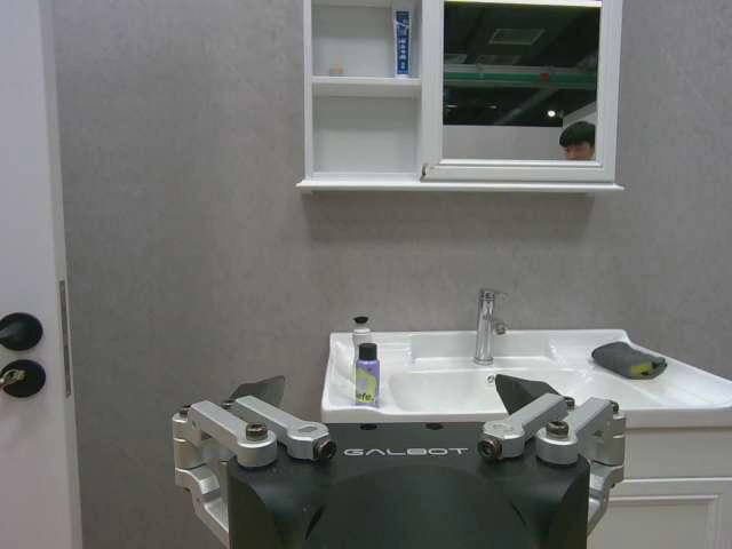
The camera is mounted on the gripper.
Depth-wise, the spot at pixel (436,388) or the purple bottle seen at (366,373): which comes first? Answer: The purple bottle seen at (366,373).
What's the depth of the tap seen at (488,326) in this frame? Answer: ~1120 mm.
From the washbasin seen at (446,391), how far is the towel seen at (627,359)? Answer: ~425 mm.
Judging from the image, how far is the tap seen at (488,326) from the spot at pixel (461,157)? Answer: ~421 mm.
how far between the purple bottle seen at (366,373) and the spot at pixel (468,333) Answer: ~468 mm.
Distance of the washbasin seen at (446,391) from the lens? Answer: ~1080 mm.
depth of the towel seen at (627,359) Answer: ~1040 mm.
